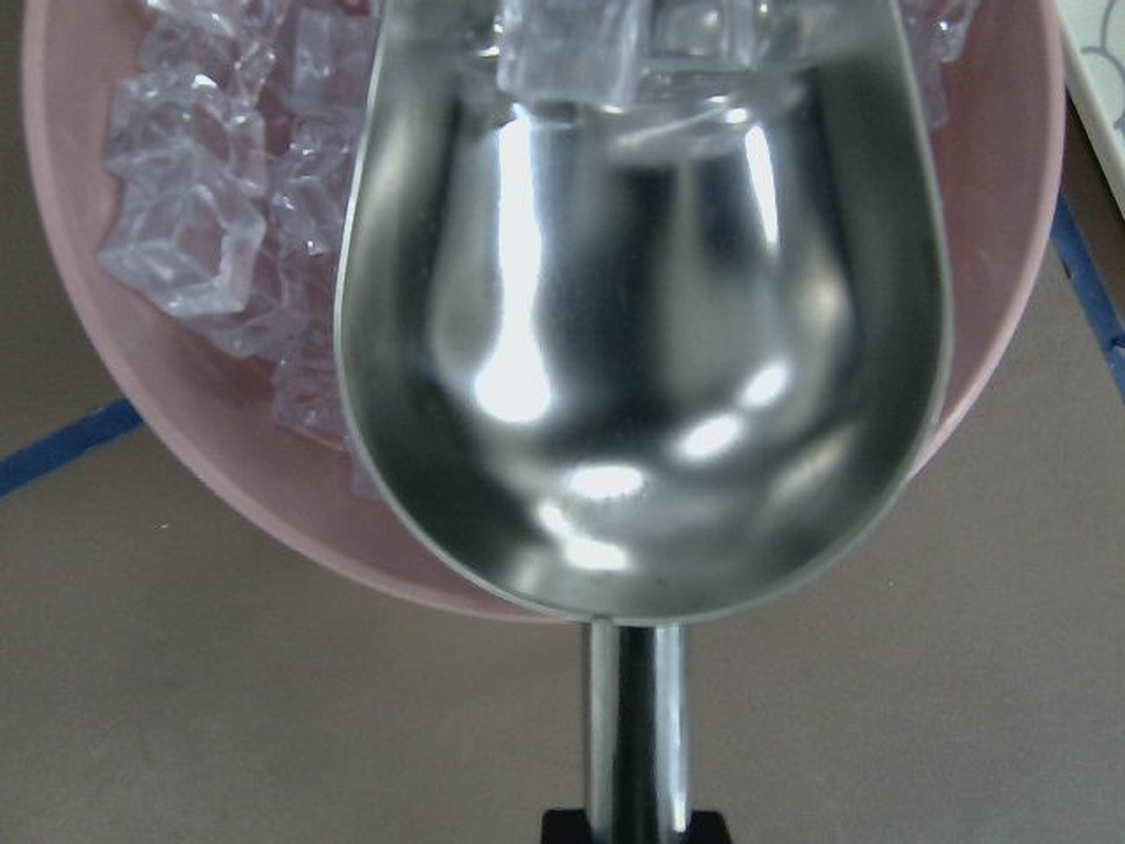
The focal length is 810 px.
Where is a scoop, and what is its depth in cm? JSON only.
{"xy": [642, 338], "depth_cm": 14.2}
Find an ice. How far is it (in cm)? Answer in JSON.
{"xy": [181, 245], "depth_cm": 16.3}
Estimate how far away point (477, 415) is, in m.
0.139
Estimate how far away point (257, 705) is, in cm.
25.4
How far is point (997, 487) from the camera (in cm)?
27.4
